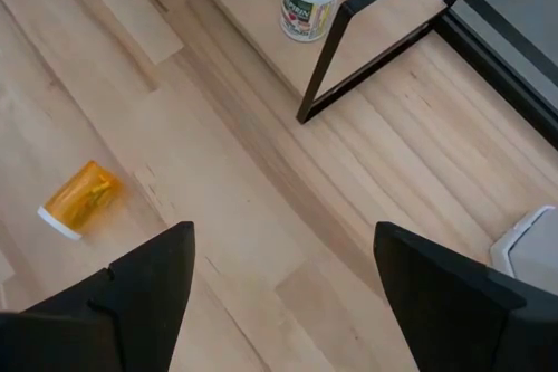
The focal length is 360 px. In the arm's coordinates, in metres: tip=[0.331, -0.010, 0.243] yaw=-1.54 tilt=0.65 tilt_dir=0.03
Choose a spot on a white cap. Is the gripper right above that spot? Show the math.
White cap: at (42, 213)
Where the gripper would land: (265, 267)
Error right in the picture ≈ -0.198 m
Error up in the picture ≈ 0.042 m
Picture right, in the arm's axes = (cos(yaw), sin(yaw)) = (cos(-1.54), sin(-1.54)) = (0.031, -1.000)
Picture up, in the arm's axes = (-sin(yaw), cos(yaw)) = (1.000, 0.031)
Move = error right × picture right + error up × picture up = -0.198 × (0.031, -1.000) + 0.042 × (1.000, 0.031) = (0.036, 0.199) m
New position = tip + move = (0.331, -0.010) + (0.036, 0.199) = (0.367, 0.189) m
Distance to move = √(0.036² + 0.199²) = 0.202 m
Lined up (within 0.02 m)? 0.202 ≥ 0.02, so no
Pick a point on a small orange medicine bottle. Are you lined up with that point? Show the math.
Small orange medicine bottle: at (87, 193)
Where the gripper would land: (265, 267)
Error right in the picture ≈ -0.167 m
Error up in the picture ≈ 0.063 m
Picture right, in the arm's axes = (cos(yaw), sin(yaw)) = (cos(-1.54), sin(-1.54)) = (0.031, -1.000)
Picture up, in the arm's axes = (-sin(yaw), cos(yaw)) = (1.000, 0.031)
Move = error right × picture right + error up × picture up = -0.167 × (0.031, -1.000) + 0.063 × (1.000, 0.031) = (0.058, 0.169) m
New position = tip + move = (0.331, -0.010) + (0.058, 0.169) = (0.389, 0.159) m
Distance to move = √(0.058² + 0.169²) = 0.179 m
Lined up (within 0.02 m)? 0.179 ≥ 0.02, so no
